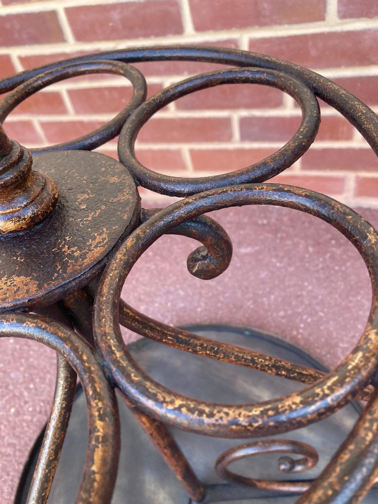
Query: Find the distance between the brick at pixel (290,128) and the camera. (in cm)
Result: The brick at pixel (290,128) sits about 110.7 cm away.
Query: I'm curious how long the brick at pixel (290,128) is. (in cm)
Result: Probably 19.5 cm.
